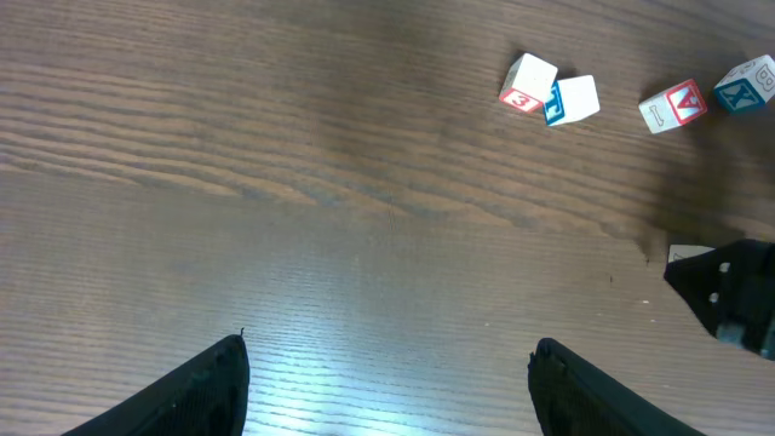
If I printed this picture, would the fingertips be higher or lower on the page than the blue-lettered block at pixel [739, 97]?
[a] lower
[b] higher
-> [a]
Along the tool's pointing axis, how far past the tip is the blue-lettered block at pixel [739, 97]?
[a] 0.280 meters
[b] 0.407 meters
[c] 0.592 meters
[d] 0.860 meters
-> [a]
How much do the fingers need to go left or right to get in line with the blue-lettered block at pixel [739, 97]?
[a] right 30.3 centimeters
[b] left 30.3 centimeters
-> [a]
